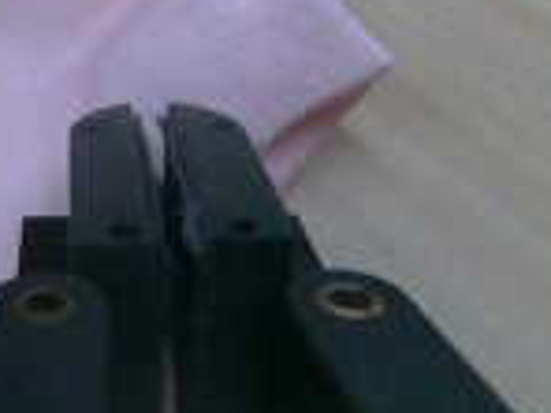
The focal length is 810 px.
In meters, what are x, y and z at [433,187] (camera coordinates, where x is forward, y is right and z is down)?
(0.131, 0.023, -0.003)

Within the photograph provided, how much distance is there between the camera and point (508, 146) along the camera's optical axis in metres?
0.14

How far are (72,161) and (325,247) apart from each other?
0.05 metres

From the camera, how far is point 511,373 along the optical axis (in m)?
0.12

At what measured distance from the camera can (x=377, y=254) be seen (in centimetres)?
12.5

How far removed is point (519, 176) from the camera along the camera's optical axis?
13.5 cm

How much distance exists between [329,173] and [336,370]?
0.07 m

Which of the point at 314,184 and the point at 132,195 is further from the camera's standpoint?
the point at 314,184

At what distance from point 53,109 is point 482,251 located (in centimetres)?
6.5

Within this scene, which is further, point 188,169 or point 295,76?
point 295,76

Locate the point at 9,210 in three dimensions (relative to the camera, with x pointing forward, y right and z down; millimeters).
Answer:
(101, -34, 1)

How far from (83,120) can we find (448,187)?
64 mm

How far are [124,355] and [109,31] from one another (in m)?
0.06

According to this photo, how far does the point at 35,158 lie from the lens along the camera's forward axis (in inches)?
4.14

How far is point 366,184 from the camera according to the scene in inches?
5.10

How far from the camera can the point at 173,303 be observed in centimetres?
7.8

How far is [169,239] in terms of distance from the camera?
7.9 centimetres

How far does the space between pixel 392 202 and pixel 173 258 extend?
0.195 feet

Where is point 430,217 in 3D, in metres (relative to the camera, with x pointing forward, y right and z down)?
(0.129, 0.022, 0.001)

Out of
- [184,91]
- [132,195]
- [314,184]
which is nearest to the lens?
[132,195]

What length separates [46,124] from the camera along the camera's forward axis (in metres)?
0.11

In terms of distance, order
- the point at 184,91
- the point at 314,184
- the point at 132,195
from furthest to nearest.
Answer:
1. the point at 314,184
2. the point at 184,91
3. the point at 132,195
